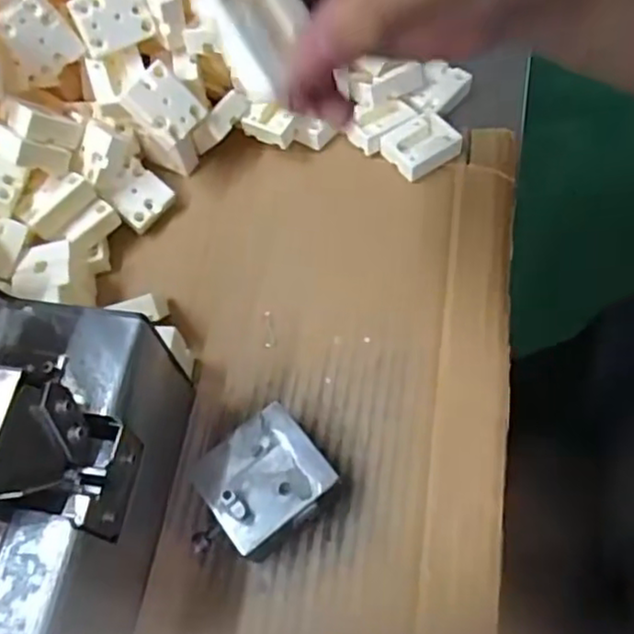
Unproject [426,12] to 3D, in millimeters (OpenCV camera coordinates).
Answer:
(35, -96, 212)

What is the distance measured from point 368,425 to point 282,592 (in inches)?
3.14

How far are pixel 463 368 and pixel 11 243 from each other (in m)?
0.224

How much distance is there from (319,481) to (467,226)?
0.159 meters

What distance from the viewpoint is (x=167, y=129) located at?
339mm

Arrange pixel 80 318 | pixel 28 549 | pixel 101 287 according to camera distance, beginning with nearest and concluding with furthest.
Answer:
1. pixel 28 549
2. pixel 80 318
3. pixel 101 287

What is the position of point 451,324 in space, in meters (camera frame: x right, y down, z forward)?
(0.066, 0.004, 0.328)

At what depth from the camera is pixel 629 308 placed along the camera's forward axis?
1.309 ft

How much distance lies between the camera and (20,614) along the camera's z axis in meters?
0.205

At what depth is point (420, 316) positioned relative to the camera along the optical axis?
33.0cm

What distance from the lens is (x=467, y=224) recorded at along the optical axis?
35.1 cm

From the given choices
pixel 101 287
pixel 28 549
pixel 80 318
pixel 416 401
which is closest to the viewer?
pixel 28 549

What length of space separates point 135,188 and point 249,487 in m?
0.177

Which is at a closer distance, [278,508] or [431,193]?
[278,508]

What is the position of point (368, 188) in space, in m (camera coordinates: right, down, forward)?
(0.028, -0.070, 0.366)

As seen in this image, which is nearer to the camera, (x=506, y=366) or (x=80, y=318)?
(x=80, y=318)

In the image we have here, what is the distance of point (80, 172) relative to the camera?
34.4cm

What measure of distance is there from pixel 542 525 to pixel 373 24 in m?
0.290

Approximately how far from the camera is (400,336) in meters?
0.325

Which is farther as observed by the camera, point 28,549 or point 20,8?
point 20,8

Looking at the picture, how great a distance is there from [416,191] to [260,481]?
0.590 feet

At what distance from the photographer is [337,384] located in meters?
0.314

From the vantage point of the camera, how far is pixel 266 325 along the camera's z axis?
1.095 ft
